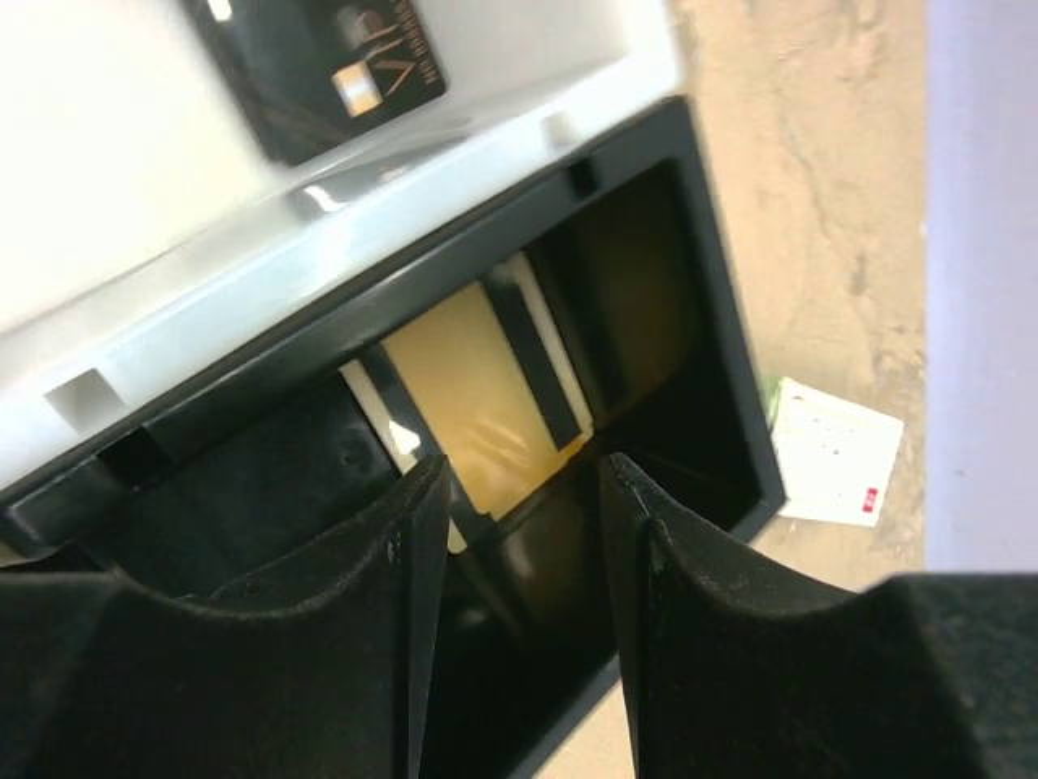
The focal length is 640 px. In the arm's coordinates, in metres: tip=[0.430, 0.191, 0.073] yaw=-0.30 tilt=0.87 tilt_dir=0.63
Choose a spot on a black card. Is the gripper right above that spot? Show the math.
Black card: at (333, 67)
Where the gripper would land: (419, 416)
Gap right in the picture ≈ -0.020 m
Gap up in the picture ≈ 0.095 m
Picture right, in the arm's axes = (cos(yaw), sin(yaw)) = (cos(-0.30), sin(-0.30)) = (0.955, -0.296)
Picture up, in the arm's axes = (-sin(yaw), cos(yaw)) = (0.296, 0.955)
Move = gap right * picture right + gap up * picture up = -0.020 * (0.955, -0.296) + 0.095 * (0.296, 0.955) = (0.009, 0.097) m
Target = tip + move = (0.430, 0.191) + (0.009, 0.097) = (0.439, 0.288) m
Distance to move = sqrt(0.009^2 + 0.097^2) = 0.097 m
Lined up (within 0.02 m)? 0.097 >= 0.02, so no
